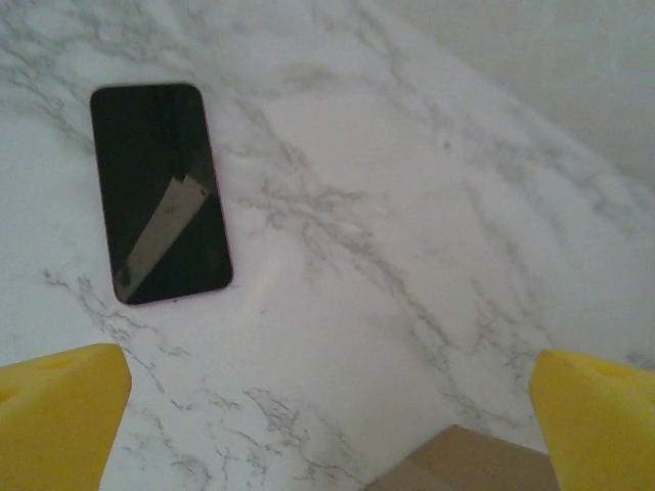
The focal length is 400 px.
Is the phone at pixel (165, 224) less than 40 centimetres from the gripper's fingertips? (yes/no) Yes.
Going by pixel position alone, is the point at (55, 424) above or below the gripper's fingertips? The point at (55, 424) appears below the gripper's fingertips in the photo.
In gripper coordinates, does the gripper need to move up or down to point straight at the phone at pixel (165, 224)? In the gripper's own frame, pointing straight at the phone at pixel (165, 224) requires the gripper to move down.
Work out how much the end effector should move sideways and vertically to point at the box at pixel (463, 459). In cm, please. Move the gripper 7.6 centimetres to the right and 14.6 centimetres down.
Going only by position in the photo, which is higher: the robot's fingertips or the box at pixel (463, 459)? In the photo, the robot's fingertips appear higher than the box at pixel (463, 459).
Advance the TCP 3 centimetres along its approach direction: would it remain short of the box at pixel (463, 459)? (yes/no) Yes.
